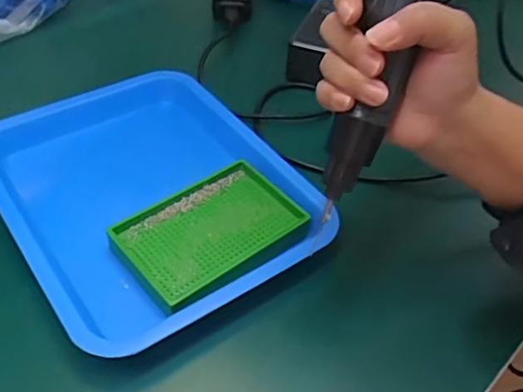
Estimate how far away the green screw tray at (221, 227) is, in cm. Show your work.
Opposite edges: (134, 274), (283, 192)
Actual size ≈ 13.5 cm
Size in the image = √((283 − 134)² + (274 − 192)²) = 170 px
Focal length ≈ 570 px
Distance = focal length × actual size ÷ size in the image = 570 × 13.5 ÷ 170 = 45.3 cm
